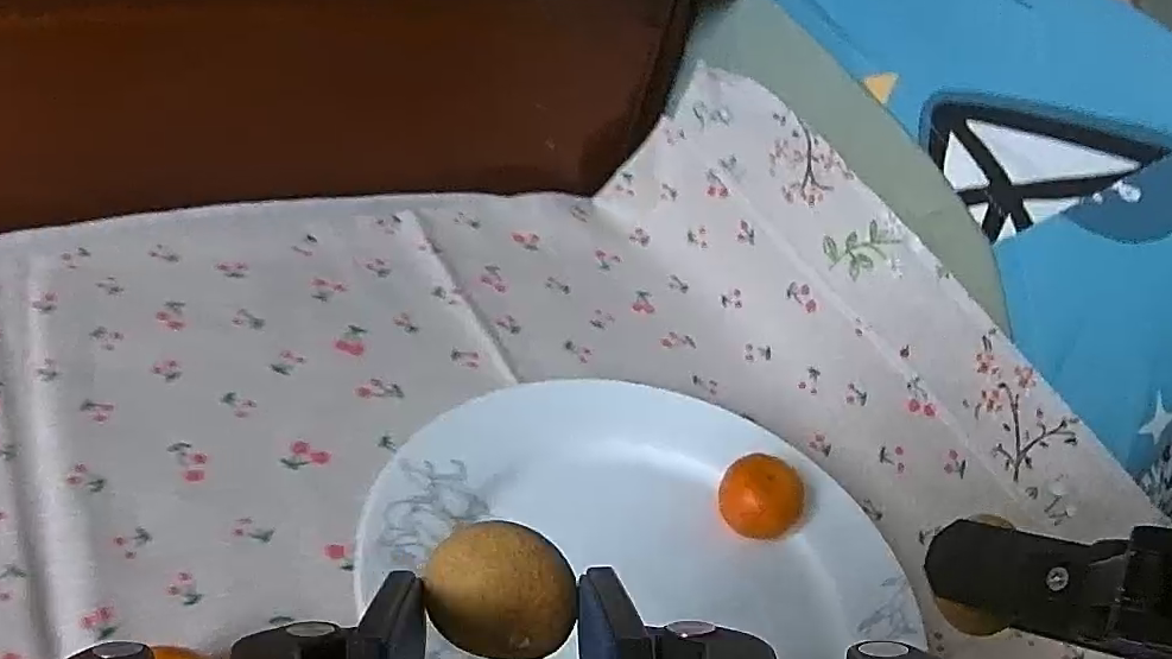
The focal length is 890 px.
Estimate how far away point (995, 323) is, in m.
0.33
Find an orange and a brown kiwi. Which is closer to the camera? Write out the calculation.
Orange: pixel (760, 496), depth ≈ 32.0 cm
Brown kiwi: pixel (499, 588), depth ≈ 14.4 cm
Comparison: 14.4 < 32.0
Closer: brown kiwi
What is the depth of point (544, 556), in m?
0.15
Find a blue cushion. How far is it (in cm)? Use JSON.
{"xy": [1078, 176], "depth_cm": 28.9}
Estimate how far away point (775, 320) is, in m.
0.43
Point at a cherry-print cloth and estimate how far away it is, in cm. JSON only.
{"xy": [33, 413], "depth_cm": 29.9}
